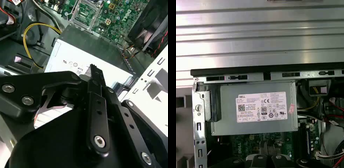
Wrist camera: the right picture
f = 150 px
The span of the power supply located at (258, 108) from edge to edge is 3.0 inches.
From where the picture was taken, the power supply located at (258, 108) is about 8.8 inches away.
